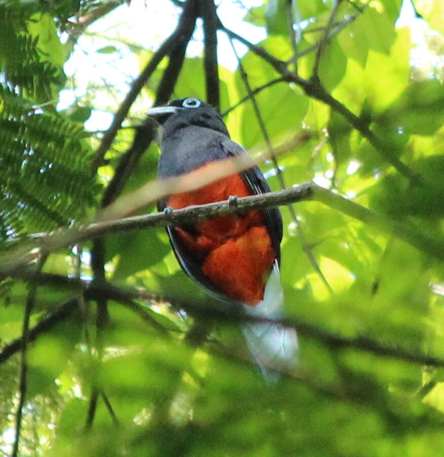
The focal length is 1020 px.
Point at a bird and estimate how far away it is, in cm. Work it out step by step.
Position in the image: (229, 237)
Opposite edges: (177, 99), (278, 376)
Apparent size = sqrt((278 - 177)**2 + (376 - 99)**2) = 295 px
True size ~ 27.7 cm
Depth = focal length * true size / apparent size = 1020 * 27.7 / 295 = 95.8 cm
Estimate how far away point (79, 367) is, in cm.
48.5
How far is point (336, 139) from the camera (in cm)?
51.9
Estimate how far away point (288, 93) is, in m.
0.888
